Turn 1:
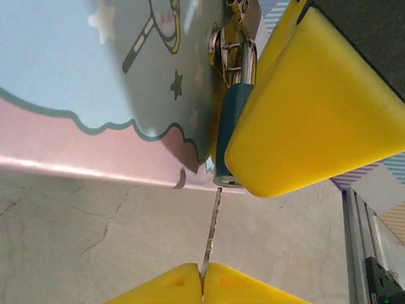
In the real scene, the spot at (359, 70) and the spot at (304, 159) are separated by 2.1 cm, point to point.
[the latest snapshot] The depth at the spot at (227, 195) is 32.7 cm.
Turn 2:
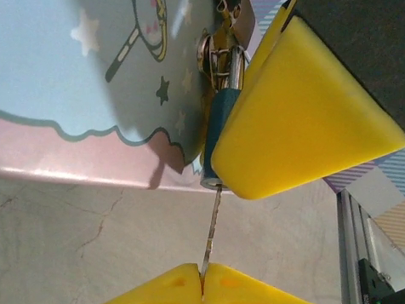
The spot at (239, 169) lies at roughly 7.8 cm from the camera.
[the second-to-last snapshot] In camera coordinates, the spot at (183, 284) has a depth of 7.9 cm.
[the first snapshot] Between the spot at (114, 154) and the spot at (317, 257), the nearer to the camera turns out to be the spot at (114, 154).
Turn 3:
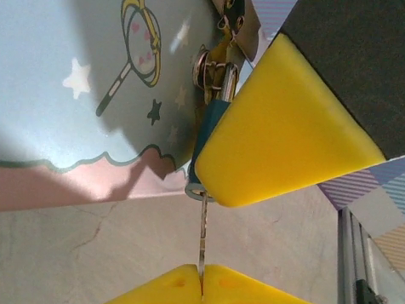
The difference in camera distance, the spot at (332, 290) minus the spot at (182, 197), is 11.2 cm.
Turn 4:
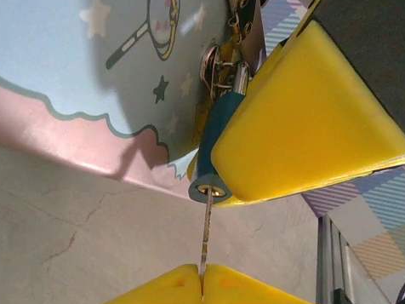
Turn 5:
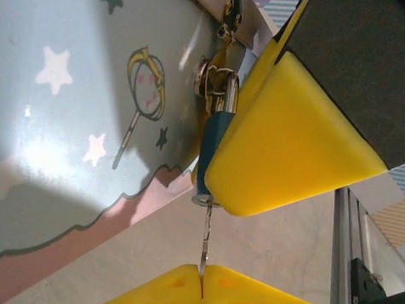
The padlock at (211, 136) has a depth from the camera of 9.2 cm.
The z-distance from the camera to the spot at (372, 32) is 7.2 cm.
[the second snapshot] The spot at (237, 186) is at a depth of 8.0 cm.
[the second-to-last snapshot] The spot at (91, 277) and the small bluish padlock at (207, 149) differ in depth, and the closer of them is the small bluish padlock at (207, 149).
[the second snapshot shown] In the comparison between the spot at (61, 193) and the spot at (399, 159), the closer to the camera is the spot at (61, 193).
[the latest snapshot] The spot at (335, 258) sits 42.9 cm from the camera.
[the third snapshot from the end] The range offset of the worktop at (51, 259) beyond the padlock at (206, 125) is 7.9 cm.
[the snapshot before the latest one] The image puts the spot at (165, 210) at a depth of 27.1 cm.
